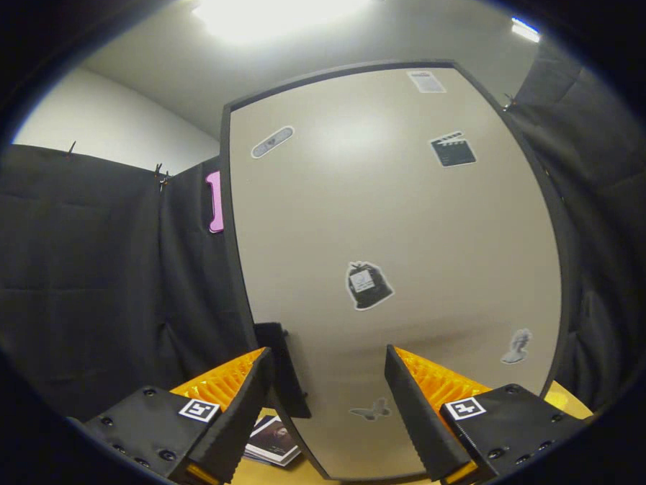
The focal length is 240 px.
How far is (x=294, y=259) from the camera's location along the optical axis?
0.237 m

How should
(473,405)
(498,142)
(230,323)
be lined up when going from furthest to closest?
(230,323) > (498,142) > (473,405)

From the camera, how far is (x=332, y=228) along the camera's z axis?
0.753 ft

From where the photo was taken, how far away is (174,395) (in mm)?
65

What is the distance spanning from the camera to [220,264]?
0.876 metres

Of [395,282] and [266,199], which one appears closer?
[395,282]

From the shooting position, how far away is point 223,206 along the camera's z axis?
0.269 m

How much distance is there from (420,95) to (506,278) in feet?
0.862

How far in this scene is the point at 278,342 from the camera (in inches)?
7.95

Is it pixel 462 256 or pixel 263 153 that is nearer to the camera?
pixel 462 256

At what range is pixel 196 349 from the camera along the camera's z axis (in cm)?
72.9

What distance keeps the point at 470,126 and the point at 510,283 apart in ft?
0.670

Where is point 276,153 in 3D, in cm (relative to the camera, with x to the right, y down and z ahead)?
(-5.6, -12.2, 25.5)

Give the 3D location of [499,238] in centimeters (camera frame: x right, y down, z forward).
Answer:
(17.6, -0.8, 18.1)

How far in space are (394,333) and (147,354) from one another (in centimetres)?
105.9

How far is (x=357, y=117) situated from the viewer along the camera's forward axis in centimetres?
23.3

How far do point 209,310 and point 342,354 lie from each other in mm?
770
